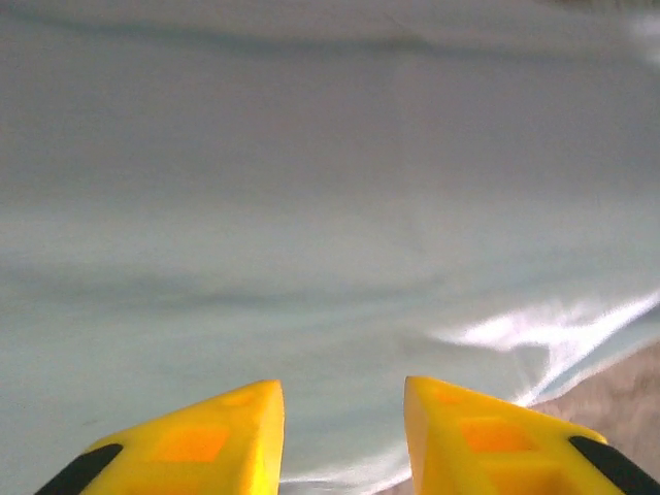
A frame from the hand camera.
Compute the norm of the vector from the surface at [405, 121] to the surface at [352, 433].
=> 16.9 cm or so.
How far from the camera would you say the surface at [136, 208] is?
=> Somewhere near 17.5 cm.
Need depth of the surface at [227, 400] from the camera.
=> It's roughly 8.0 cm from the lens.
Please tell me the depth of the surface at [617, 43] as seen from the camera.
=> Estimated at 30.7 cm.
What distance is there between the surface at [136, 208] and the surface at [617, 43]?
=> Close to 35.9 cm.
